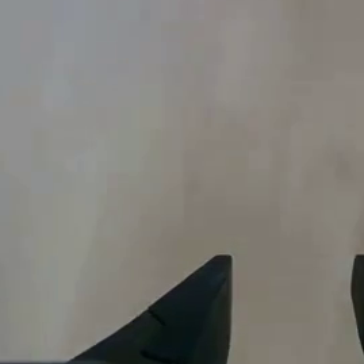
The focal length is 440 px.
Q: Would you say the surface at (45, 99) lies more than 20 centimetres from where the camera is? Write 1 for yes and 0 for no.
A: 1
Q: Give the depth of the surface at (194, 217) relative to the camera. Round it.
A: 24 centimetres.
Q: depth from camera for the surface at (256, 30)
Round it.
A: 24 centimetres.
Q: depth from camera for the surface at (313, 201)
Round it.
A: 23 centimetres.
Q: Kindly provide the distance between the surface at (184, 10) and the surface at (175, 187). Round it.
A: 10 centimetres.
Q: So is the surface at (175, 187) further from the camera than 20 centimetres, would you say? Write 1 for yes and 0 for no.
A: 1
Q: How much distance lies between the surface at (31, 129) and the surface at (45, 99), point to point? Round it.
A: 2 centimetres.
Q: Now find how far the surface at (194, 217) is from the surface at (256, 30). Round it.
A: 11 centimetres.
